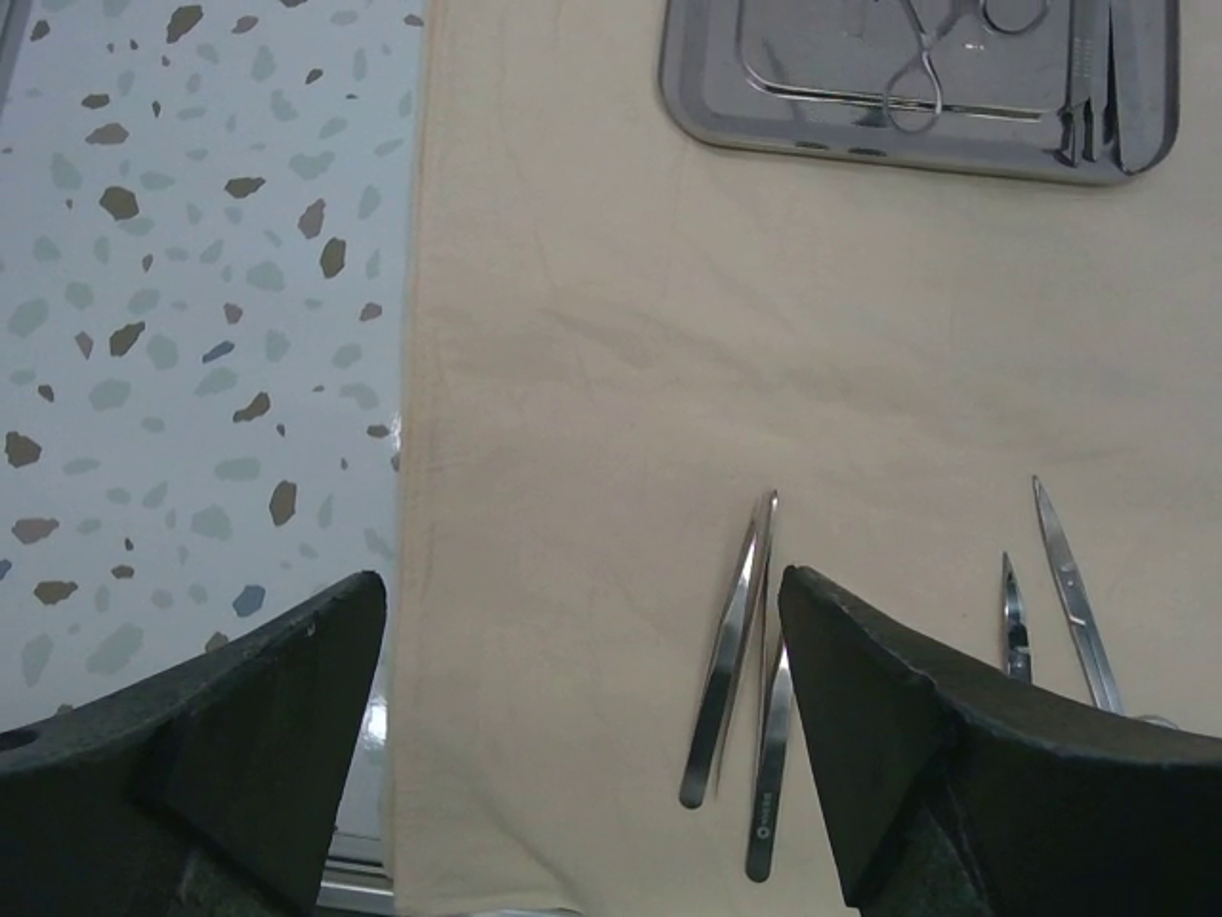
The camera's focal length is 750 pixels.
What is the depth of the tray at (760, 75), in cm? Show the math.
Physical span ≈ 24.9 cm
Opposite edges: (663, 92), (1177, 92)
Apparent span = 1177 - 663 = 514 px
Distance from the camera = focal length · physical span / apparent span = 750 · 24.9 / 514 = 36.3 cm
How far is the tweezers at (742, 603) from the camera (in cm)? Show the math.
Physical span ≈ 13.8 cm
Opposite edges: (686, 807), (774, 492)
Apparent span = √((774 - 686)² + (807 - 492)²) = 327 px
Distance from the camera = focal length · physical span / apparent span = 750 · 13.8 / 327 = 31.7 cm
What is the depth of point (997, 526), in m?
0.326
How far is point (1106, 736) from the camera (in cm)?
6.8
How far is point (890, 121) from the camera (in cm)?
35.7
